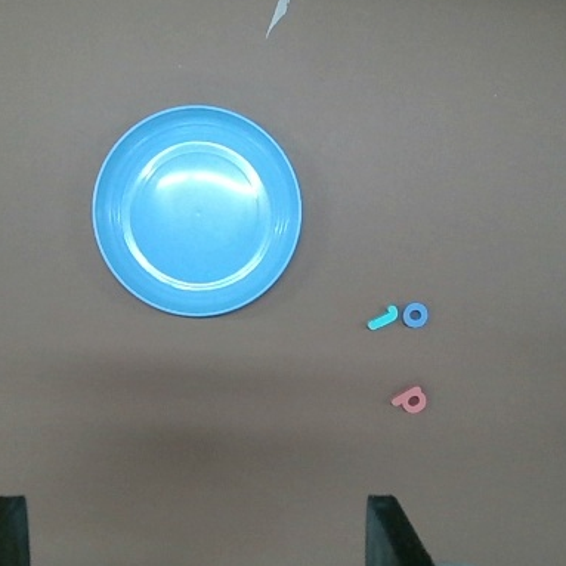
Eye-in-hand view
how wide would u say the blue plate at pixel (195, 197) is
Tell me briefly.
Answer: I'd put it at 197 mm.
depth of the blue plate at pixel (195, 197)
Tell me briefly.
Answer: I'd say 556 mm.
